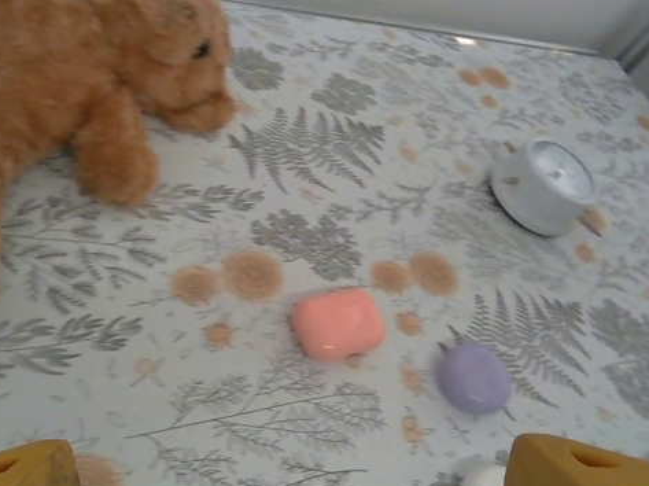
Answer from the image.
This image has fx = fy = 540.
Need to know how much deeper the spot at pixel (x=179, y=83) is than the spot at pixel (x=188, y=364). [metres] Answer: 0.075 meters
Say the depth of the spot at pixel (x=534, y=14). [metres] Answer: 0.779 meters
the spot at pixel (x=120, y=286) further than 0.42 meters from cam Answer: No
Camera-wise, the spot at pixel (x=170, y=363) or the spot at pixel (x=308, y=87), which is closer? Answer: The spot at pixel (x=170, y=363)
